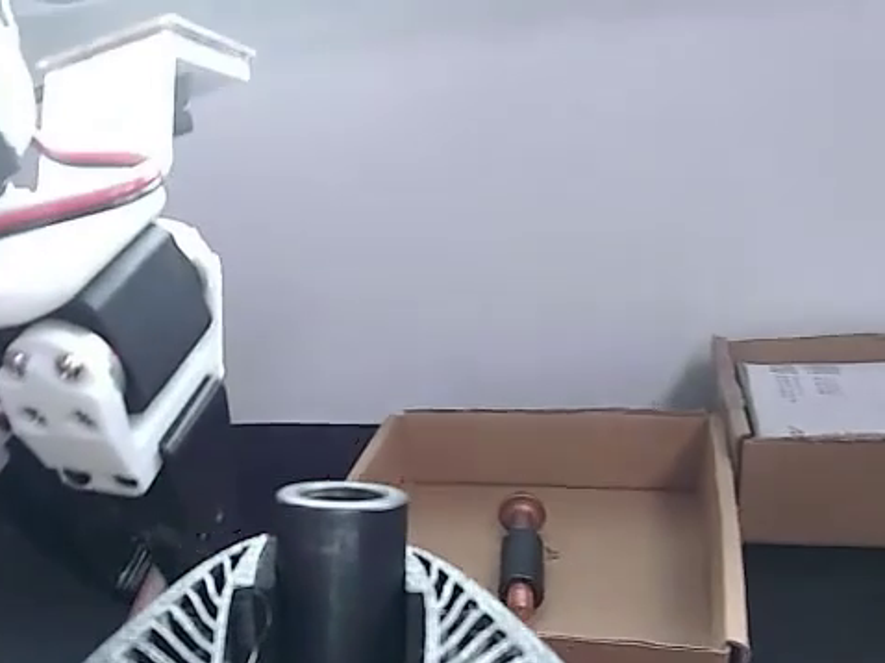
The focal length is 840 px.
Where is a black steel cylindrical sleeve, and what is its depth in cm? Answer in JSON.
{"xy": [343, 628], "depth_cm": 11.9}
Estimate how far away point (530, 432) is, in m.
0.42
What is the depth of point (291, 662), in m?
0.12
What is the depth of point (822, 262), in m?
0.42
